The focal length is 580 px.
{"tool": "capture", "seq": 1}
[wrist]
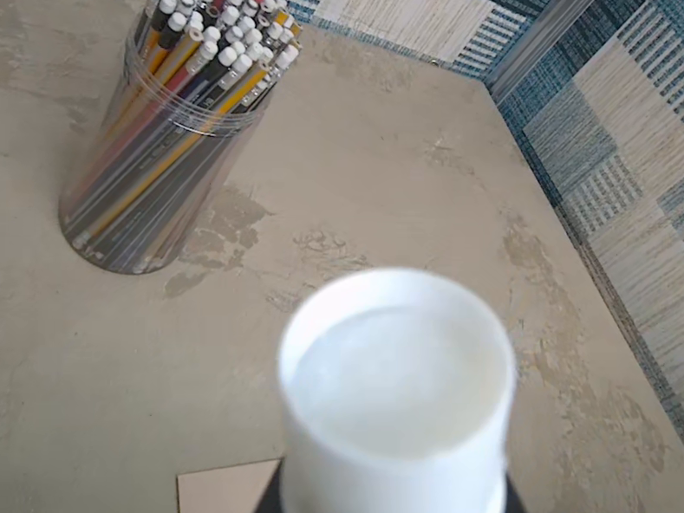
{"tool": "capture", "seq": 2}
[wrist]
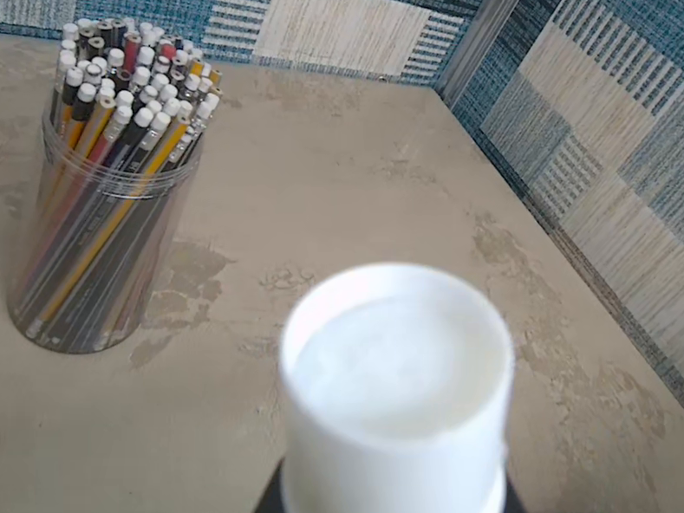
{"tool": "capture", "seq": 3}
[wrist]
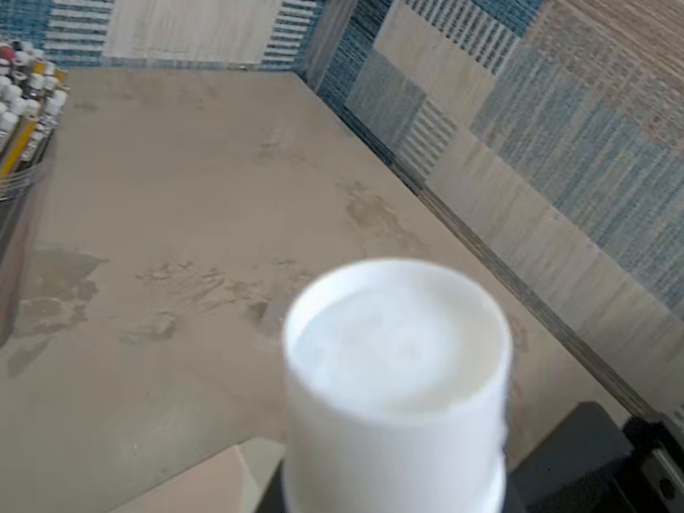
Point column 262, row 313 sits 546 mm from the camera.
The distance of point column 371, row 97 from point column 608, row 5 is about 391 mm.
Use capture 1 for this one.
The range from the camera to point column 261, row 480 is 380 mm.
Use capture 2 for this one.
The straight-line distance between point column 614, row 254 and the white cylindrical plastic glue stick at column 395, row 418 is 780 mm.
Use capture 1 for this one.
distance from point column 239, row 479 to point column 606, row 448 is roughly 371 mm
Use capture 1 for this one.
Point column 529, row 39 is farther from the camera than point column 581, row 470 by 315 mm.
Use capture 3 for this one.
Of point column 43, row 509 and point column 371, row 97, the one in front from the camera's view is point column 43, row 509.
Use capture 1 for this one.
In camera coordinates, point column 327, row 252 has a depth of 507 mm.
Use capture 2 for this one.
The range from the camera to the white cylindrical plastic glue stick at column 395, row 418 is 55 mm.
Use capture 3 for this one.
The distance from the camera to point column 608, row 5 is 647 mm.
